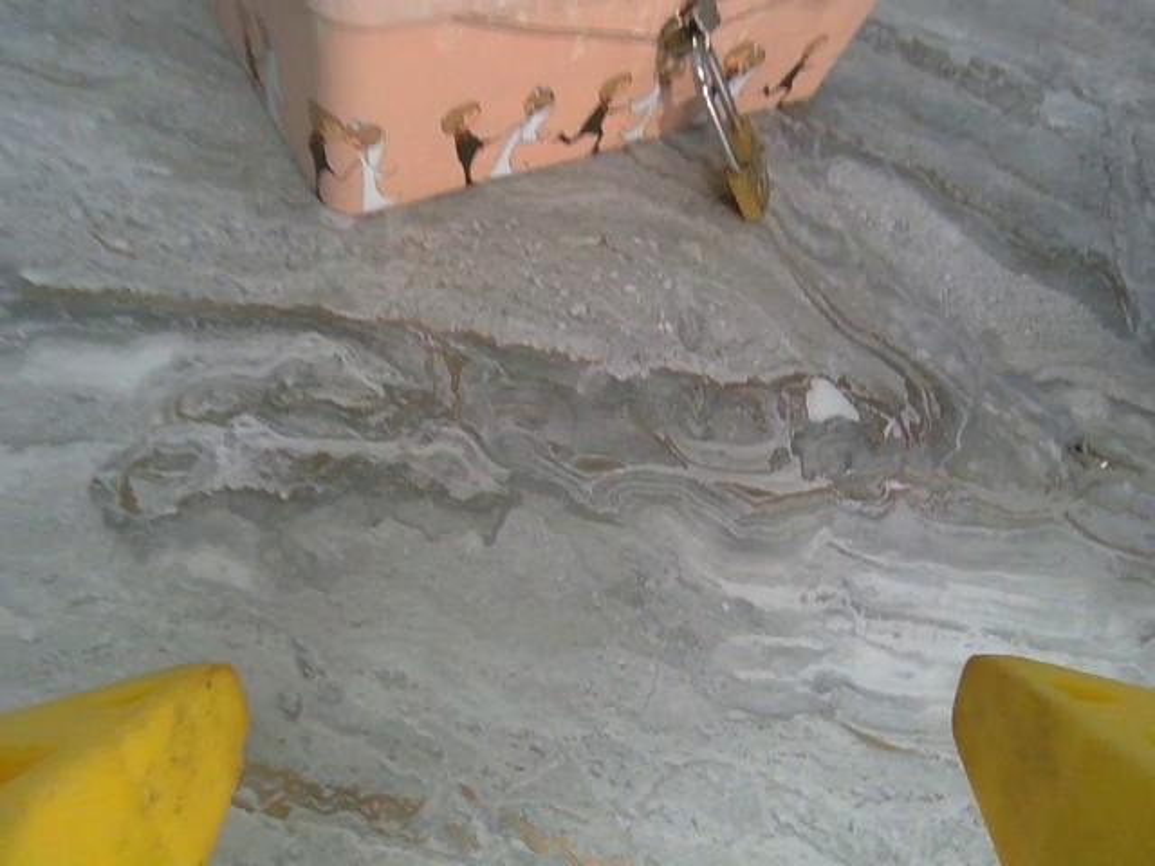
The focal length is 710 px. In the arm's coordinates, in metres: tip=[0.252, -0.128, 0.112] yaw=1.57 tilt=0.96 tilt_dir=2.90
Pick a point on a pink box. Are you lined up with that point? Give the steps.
Pink box: pixel (524, 110)
Spot straight below the gripper: (474, 744)
Error right in the picture ~ -0.003 m
Error up in the picture ~ 0.184 m
Picture right, in the arm's axes = (cos(yaw), sin(yaw)) = (cos(1.57), sin(1.57)) = (0.001, 1.000)
Picture up, in the arm's axes = (-sin(yaw), cos(yaw)) = (-1.000, 0.001)
Move = error right * picture right + error up * picture up = -0.003 * (0.001, 1.000) + 0.184 * (-1.000, 0.001) = (-0.184, -0.003) m
Goal = tip + move = (0.252, -0.128) + (-0.184, -0.003) = (0.068, -0.131) m
Distance to move = sqrt((-0.184)**2 + (-0.003)**2) = 0.184 m
Lined up (within 0.02 m)? 0.184 >= 0.02, so no
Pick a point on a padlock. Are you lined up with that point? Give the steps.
Padlock: pixel (742, 177)
Spot straight below the gripper: (474, 744)
Error right in the picture ~ 0.082 m
Error up in the picture ~ 0.194 m
Picture right, in the arm's axes = (cos(yaw), sin(yaw)) = (cos(1.57), sin(1.57)) = (0.001, 1.000)
Picture up, in the arm's axes = (-sin(yaw), cos(yaw)) = (-1.000, 0.001)
Move = error right * picture right + error up * picture up = 0.082 * (0.001, 1.000) + 0.194 * (-1.000, 0.001) = (-0.194, 0.082) m
Goal = tip + move = (0.252, -0.128) + (-0.194, 0.082) = (0.058, -0.046) m
Distance to move = sqrt((-0.194)**2 + 0.082**2) = 0.211 m
Lined up (within 0.02 m)? 0.211 >= 0.02, so no
